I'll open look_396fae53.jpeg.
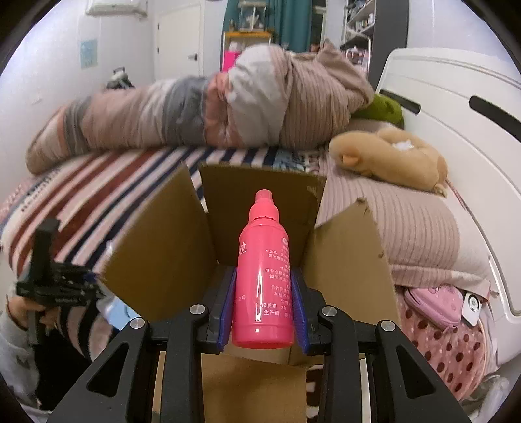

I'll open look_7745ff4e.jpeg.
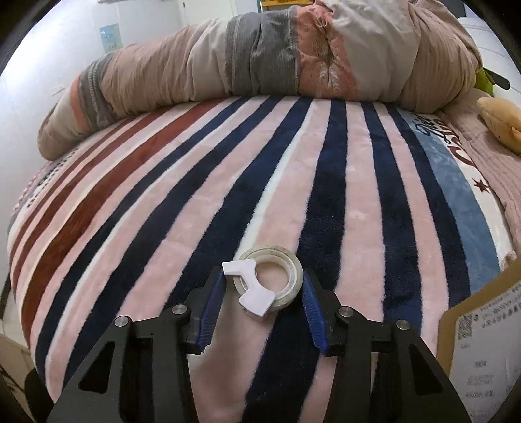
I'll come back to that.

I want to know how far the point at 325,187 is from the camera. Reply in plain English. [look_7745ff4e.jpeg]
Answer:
The point at 325,187 sits about 7.0in away.
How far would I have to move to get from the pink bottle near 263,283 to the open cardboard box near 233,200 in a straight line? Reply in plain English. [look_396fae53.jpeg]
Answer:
Somewhere around 5.7in.
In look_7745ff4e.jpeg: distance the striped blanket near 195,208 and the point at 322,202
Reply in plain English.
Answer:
The distance is about 4.5in.
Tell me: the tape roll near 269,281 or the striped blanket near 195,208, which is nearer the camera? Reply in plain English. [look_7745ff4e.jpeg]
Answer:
The tape roll is in front.
